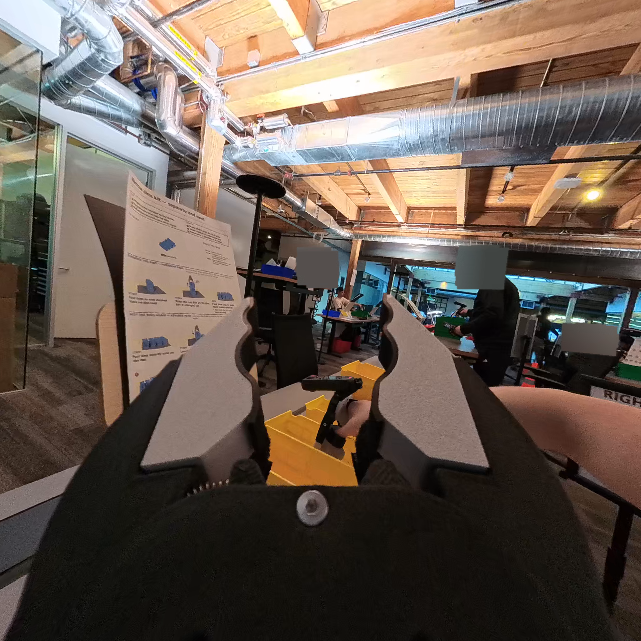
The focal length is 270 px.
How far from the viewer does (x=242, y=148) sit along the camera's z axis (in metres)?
3.260

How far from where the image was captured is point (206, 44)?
269.4 cm

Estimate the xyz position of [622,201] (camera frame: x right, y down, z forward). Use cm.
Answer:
(492.3, -193.3, 438.0)

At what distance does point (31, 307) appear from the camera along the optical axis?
3232 mm

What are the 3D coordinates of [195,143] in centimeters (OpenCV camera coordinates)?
(-140.9, -199.6, 303.1)

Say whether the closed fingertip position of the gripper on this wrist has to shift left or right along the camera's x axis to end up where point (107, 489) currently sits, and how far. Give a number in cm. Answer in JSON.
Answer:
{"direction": "left", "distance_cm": 4.4}

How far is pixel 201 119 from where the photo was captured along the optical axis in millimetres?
3128

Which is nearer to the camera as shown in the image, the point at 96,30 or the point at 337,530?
the point at 337,530

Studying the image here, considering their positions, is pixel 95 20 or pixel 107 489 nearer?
pixel 107 489

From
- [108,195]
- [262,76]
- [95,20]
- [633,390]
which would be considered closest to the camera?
[633,390]

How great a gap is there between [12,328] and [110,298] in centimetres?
189.9

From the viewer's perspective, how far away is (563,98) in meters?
1.870

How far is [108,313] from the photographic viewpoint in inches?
16.96

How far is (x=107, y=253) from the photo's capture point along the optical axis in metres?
0.461

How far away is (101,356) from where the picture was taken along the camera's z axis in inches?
16.31

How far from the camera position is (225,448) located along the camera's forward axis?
67 mm

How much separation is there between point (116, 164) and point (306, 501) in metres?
4.696

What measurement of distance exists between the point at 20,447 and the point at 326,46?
3581 millimetres

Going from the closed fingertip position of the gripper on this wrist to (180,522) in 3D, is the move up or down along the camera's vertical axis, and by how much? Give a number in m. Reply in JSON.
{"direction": "down", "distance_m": 0.051}

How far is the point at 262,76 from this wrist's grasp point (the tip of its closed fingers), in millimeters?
3394

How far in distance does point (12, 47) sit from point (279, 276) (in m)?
2.382

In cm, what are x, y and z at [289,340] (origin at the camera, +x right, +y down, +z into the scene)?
(-16.5, 10.7, 142.3)

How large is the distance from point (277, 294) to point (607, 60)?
12.502 ft

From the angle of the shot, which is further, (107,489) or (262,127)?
(262,127)

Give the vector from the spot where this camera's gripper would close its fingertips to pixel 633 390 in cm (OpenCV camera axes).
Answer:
(78.6, 19.0, 52.3)

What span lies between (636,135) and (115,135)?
497.2 cm

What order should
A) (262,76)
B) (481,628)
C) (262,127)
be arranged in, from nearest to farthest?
(481,628) < (262,76) < (262,127)
